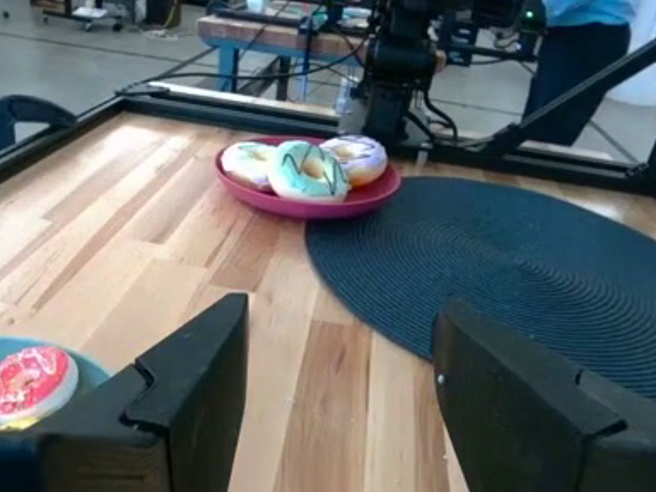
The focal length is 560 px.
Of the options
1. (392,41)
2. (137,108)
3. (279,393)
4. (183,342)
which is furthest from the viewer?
(137,108)

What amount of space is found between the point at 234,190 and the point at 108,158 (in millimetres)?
177

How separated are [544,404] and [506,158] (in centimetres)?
72.5

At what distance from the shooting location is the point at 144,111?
752mm

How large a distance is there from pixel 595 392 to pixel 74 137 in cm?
67.2

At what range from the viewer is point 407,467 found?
29.5 cm

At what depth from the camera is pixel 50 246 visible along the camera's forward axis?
430 millimetres

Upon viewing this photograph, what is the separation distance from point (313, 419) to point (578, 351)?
20.9cm

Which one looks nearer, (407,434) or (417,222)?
(407,434)

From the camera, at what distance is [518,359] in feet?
0.263

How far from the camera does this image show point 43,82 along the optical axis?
3691mm

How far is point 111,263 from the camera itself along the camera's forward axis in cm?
42.0

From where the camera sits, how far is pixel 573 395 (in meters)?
0.069

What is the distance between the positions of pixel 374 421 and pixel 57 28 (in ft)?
18.640

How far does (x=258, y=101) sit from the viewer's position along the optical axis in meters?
0.848

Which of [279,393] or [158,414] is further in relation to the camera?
[279,393]

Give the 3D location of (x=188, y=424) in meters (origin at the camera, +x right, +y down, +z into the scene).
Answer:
(-0.016, 0.021, 0.064)

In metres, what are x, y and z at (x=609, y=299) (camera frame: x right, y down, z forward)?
(0.235, 0.045, 0.475)

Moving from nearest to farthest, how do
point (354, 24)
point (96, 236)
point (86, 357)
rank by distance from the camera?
point (86, 357), point (96, 236), point (354, 24)

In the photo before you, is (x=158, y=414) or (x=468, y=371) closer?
(x=158, y=414)

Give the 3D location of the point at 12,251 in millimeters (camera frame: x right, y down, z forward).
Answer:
(-244, 5, 414)

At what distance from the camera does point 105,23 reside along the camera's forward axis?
5007mm

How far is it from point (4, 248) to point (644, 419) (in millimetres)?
456
